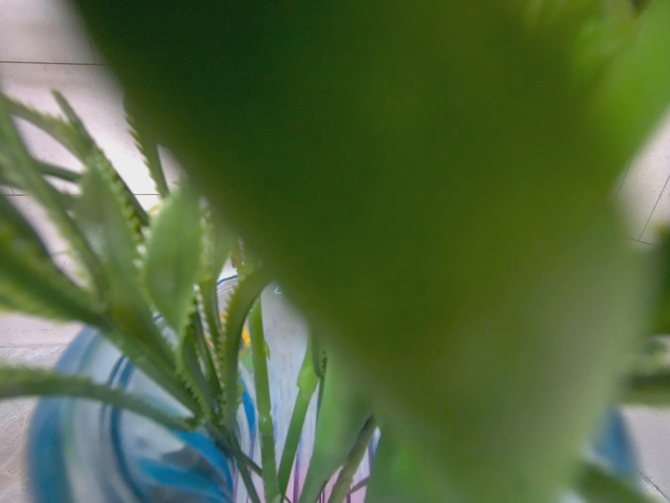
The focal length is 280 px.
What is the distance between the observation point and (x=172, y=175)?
0.08 meters

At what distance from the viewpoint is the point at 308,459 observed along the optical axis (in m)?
0.10

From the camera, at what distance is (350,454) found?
0.09m

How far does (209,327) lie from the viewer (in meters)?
0.09

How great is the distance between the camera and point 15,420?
11.22 inches
